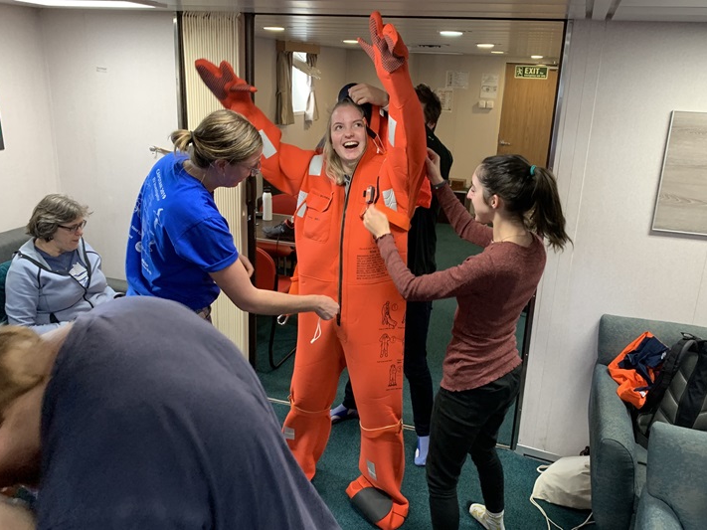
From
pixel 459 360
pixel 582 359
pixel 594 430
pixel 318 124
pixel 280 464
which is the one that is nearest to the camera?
pixel 280 464

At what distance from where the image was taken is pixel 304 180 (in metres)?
2.30

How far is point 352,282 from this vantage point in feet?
7.15

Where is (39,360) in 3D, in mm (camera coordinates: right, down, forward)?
(-326, 99, 618)

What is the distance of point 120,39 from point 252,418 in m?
2.89

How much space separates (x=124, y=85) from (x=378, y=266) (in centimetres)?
181

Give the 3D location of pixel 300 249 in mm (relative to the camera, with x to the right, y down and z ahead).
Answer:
(-203, -61, 2284)

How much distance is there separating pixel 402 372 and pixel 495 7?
1417mm

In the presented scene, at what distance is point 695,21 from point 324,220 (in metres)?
1.59

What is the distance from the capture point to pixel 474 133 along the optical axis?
23.3 feet

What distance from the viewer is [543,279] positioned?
2659 mm

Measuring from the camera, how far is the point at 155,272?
6.31 feet

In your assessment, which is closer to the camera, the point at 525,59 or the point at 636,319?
the point at 636,319

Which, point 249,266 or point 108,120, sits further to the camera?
point 108,120

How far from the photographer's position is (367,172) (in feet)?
7.09

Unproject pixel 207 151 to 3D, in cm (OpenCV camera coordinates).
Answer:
(-45, -35, 182)

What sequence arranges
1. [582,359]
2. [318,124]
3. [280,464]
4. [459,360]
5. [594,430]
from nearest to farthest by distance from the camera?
[280,464], [459,360], [594,430], [582,359], [318,124]

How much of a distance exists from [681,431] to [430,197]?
1221 millimetres

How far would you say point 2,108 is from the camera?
300cm

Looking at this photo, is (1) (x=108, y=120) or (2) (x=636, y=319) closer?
(2) (x=636, y=319)

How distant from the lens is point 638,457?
232 cm

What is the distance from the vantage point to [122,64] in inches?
120

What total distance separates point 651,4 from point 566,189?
0.88m
